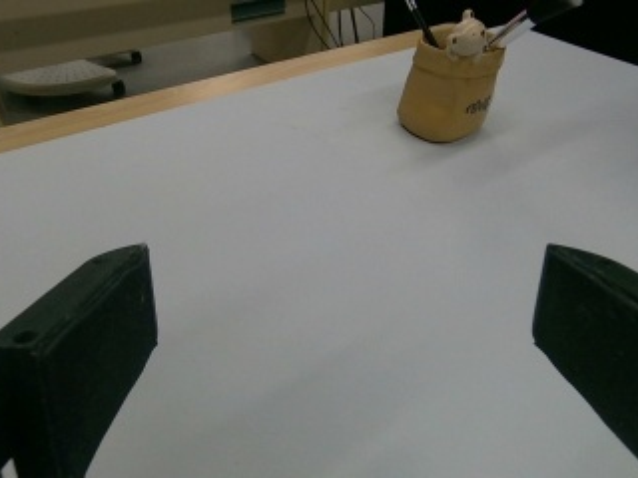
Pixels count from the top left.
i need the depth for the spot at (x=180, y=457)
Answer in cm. 18.9 centimetres
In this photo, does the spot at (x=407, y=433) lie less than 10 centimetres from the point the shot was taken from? No
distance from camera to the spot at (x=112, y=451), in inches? 7.4 inches
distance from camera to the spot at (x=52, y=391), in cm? 5.8 centimetres
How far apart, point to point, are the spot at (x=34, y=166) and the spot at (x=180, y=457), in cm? 28.6 centimetres
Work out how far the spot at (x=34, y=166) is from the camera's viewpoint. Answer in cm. 34.9 centimetres
